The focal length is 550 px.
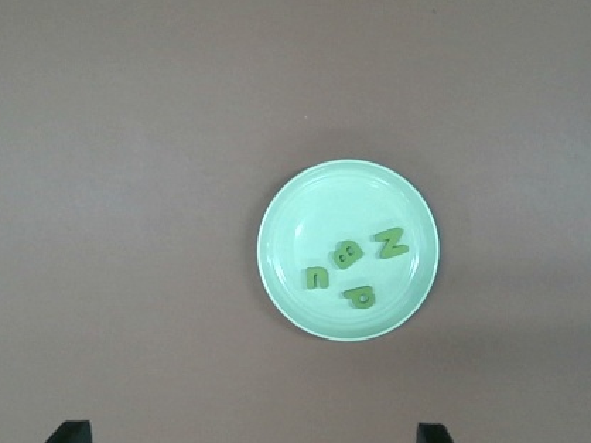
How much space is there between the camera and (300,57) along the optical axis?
0.630 meters

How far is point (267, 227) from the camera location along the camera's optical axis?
608 mm

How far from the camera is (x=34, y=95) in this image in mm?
623

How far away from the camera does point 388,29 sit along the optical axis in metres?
0.632

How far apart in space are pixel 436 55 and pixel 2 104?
0.497 meters

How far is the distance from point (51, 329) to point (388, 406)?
1.311 ft

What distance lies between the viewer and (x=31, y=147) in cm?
62.2

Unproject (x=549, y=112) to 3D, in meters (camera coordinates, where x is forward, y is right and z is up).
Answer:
(0.635, 0.291, 0.124)

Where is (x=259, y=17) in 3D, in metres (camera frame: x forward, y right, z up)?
(0.629, -0.041, 0.230)

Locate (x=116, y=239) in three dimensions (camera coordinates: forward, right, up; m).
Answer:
(0.623, -0.204, -0.021)

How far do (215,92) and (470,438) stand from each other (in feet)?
1.627

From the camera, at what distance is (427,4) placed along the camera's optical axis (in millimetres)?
633

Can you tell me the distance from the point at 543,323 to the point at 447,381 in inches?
5.14

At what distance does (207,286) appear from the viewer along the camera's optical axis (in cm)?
62.5

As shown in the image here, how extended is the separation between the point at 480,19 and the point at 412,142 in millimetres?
160

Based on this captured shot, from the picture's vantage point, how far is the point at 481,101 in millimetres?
633

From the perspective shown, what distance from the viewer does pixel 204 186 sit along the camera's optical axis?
62.6 centimetres

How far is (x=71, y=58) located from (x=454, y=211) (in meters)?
0.469
